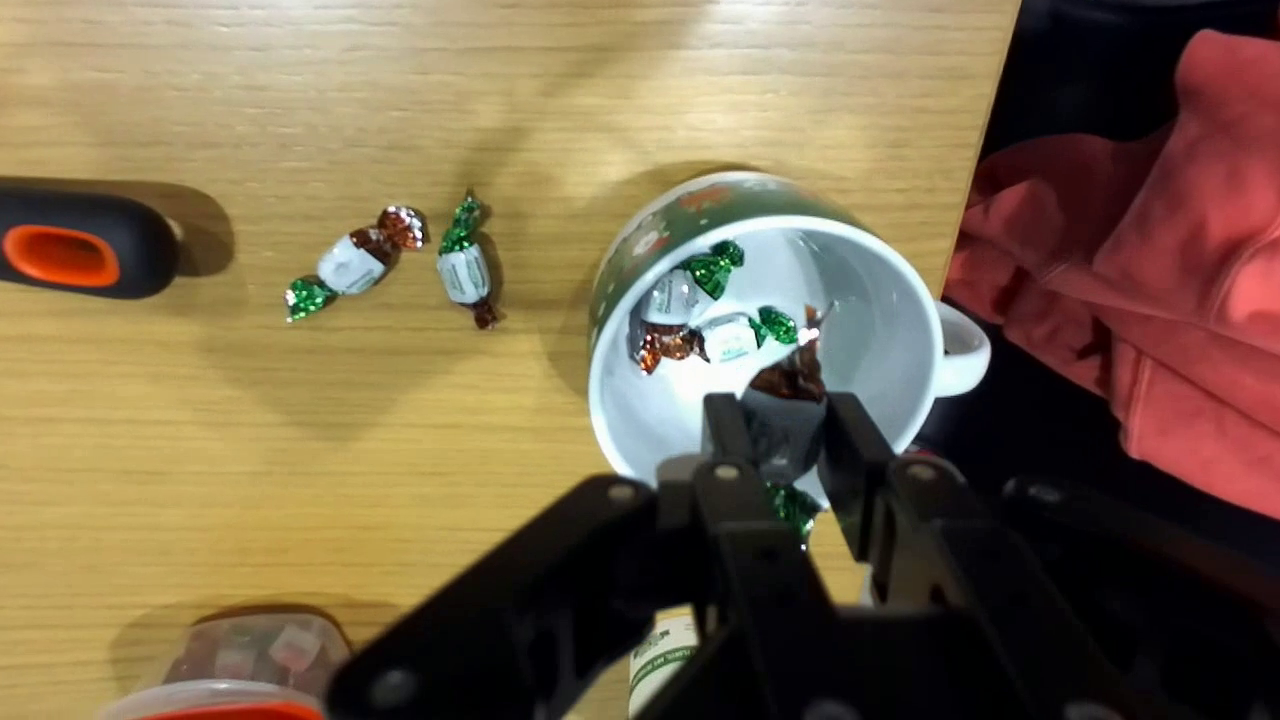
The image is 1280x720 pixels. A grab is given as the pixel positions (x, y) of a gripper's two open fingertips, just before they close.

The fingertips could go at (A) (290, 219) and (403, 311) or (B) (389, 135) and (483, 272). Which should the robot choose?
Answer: A

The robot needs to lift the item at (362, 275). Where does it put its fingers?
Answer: [[311, 221], [388, 302]]

